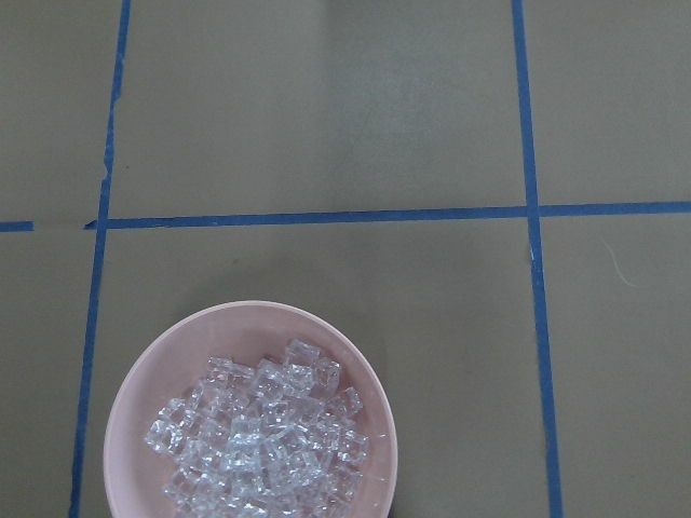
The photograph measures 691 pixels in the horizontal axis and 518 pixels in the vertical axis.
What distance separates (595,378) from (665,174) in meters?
0.192

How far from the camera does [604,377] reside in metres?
0.413

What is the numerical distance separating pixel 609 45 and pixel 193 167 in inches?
16.27

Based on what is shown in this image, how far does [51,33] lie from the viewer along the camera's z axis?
0.535 m

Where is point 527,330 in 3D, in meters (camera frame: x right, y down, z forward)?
(0.154, 0.063, 0.426)

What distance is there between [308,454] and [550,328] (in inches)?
8.89

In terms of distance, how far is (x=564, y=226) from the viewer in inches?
17.36

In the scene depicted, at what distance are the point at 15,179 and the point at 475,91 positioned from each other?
1.525 ft

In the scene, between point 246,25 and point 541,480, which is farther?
point 246,25

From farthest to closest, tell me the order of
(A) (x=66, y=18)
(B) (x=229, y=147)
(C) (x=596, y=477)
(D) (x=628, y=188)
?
(A) (x=66, y=18) → (B) (x=229, y=147) → (D) (x=628, y=188) → (C) (x=596, y=477)

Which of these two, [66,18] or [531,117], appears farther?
[66,18]

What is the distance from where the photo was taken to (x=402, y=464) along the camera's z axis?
41.5 cm

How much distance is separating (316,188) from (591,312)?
0.265 metres

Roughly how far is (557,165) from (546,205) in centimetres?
3.9

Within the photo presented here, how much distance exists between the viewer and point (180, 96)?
1.652ft

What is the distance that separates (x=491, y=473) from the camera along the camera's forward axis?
0.407 meters

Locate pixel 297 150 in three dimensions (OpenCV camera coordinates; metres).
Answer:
(-0.047, -0.103, 0.480)

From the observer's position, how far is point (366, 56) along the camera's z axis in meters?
0.493

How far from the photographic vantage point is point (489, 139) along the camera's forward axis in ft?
1.520

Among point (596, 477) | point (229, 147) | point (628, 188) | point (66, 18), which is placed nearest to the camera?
point (596, 477)

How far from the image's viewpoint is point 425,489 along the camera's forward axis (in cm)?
40.9

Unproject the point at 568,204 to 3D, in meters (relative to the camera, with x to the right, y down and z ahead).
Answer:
(0.197, -0.047, 0.444)
